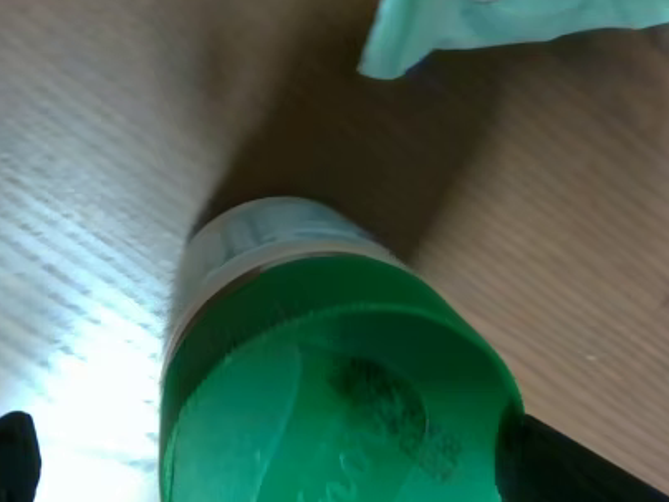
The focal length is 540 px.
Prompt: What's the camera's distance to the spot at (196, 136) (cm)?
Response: Approx. 15.4 cm.

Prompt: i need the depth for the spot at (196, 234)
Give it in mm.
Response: Approx. 162 mm.

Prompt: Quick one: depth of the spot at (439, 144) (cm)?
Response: Approx. 16.9 cm.

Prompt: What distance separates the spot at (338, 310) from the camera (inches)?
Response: Approx. 3.6 in.

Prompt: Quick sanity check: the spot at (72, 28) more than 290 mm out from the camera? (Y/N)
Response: N.

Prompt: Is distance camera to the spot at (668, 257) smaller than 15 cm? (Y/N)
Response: N.

